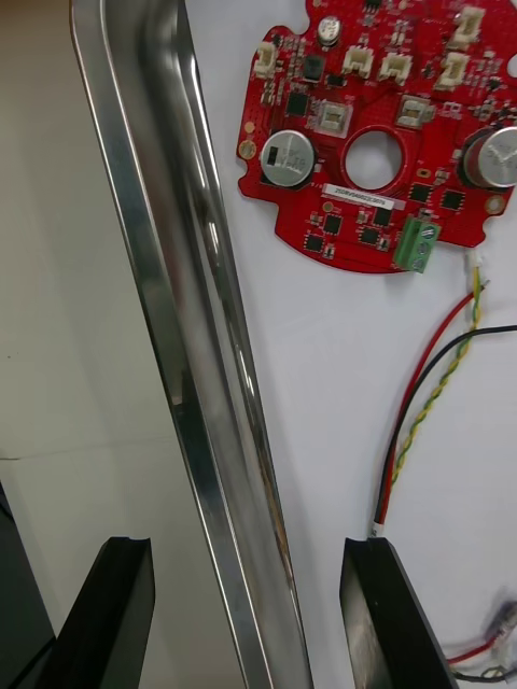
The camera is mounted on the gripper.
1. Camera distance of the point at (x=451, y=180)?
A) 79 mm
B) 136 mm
B
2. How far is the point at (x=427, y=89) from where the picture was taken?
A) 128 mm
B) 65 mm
A
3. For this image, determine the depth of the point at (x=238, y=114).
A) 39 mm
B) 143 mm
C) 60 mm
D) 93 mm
B
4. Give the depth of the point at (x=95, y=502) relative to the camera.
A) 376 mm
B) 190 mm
B
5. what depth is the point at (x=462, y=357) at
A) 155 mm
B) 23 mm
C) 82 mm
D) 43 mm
A
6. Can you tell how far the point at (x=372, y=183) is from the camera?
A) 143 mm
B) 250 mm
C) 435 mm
A
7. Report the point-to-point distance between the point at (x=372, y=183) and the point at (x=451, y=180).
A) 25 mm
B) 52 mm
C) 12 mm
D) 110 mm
A
